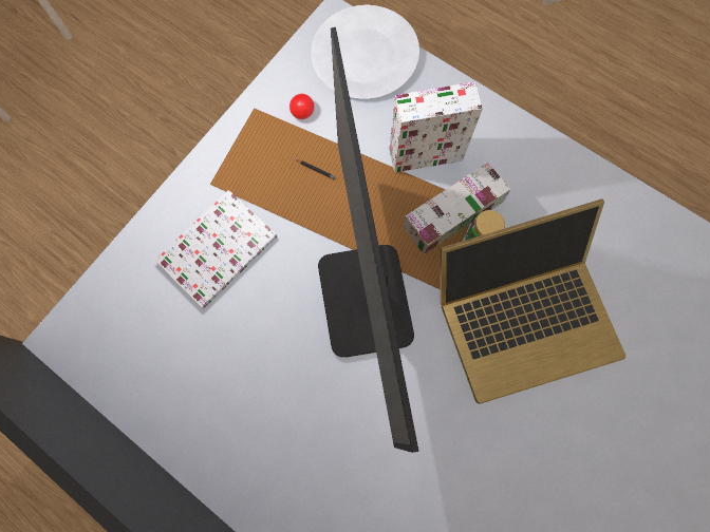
Question: Depth reading at the book near column 216, row 248? Report lengths in meters.
Answer: The depth is 1.29 m.

Question: Depth reading at pixel column 312, row 5? Report lengths in meters.
Answer: The depth is 2.22 m.

Question: Depth reading at the box near column 455, row 208? Report lengths in meters.
Answer: The depth is 1.25 m.

